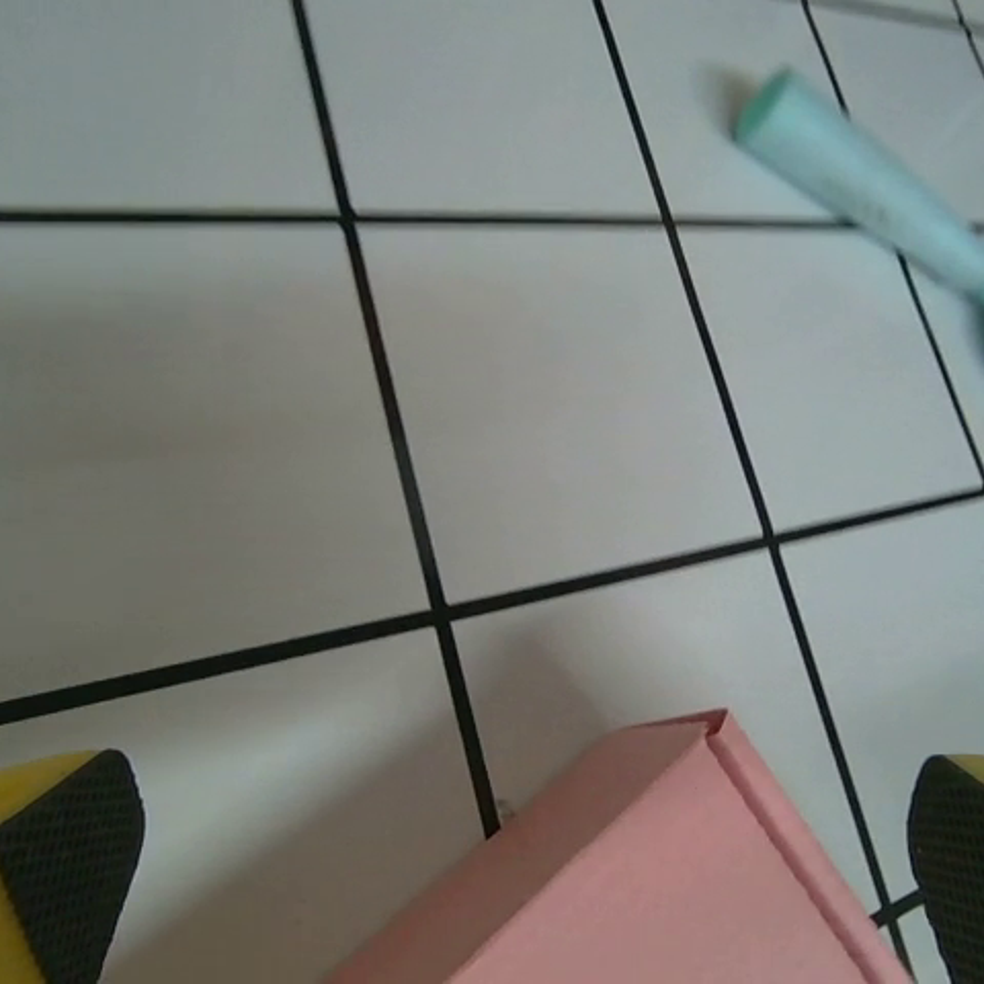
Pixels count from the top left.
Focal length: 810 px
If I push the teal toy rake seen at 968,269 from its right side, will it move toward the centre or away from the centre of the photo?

toward the centre

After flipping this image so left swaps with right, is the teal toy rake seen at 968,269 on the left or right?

left

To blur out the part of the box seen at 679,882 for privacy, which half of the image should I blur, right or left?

right

